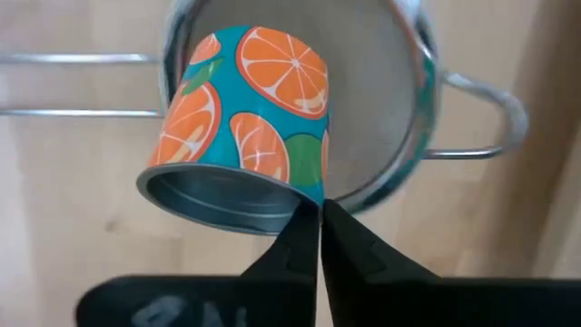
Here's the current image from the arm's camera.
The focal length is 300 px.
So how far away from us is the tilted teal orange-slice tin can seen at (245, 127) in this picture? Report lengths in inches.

3

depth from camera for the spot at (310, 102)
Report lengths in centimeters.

10

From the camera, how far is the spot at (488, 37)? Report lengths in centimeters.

15

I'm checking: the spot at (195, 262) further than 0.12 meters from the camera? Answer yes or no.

Yes

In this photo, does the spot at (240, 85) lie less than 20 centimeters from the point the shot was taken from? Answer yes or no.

Yes

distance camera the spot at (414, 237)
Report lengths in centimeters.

19

